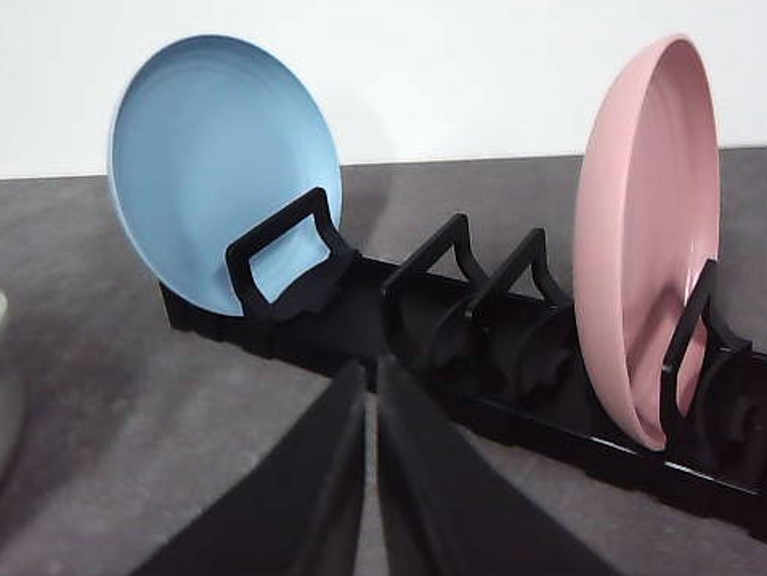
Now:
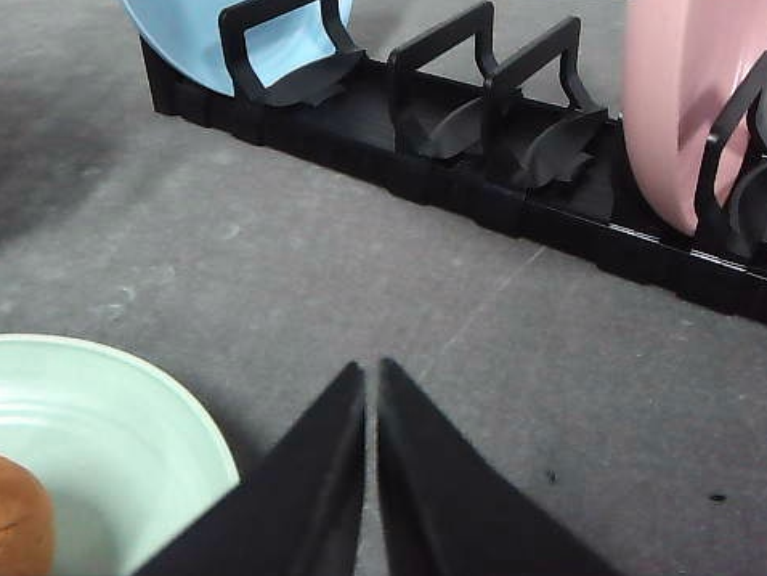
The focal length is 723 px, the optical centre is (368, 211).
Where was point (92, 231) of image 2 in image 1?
[125, 474]
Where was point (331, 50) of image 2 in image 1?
[326, 252]
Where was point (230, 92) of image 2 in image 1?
[239, 313]
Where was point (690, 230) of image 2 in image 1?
[659, 446]
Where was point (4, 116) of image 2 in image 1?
[33, 346]
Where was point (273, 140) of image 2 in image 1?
[281, 354]
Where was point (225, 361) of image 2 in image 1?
out of view
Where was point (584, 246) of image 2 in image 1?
[572, 454]
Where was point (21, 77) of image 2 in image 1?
[46, 299]
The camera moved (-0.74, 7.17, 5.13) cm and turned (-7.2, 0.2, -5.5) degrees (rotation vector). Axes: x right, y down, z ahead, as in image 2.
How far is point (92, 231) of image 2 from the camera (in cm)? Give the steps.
Same point in image 1: (125, 474)
Lens distortion: small
Without the rotation = (125, 474) rotated by (7.2, -0.2, 5.5) degrees = (112, 352)
Disparity in y = 352 - 231 = 121 px
Pixels from centre = 352 - 211 = 141 px
Depth = (focal length · move down - pixels from centre · move ahead) / disparity = (723 · 7.17 - 141 · 5.13) / 121 = (5183.91 - 723.33) / 121 = 4460.58 / 121 = 36.9 cm
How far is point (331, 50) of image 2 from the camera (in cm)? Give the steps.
Same point in image 1: (326, 252)
Lens distortion: small
Without the rotation = (326, 252) rotated by (7.2, -0.2, 5.5) degrees = (324, 157)
Disparity in y = 157 - 50 = 107 px
Pixels from centre = 157 - 211 = -54 px
Depth = (focal length · move down - pixels from centre · move ahead) / disparity = (723 · 7.17 - (-54) · 5.13) / 107 = (5183.91 - (-277.02)) / 107 = 5460.93 / 107 = 51.0 cm
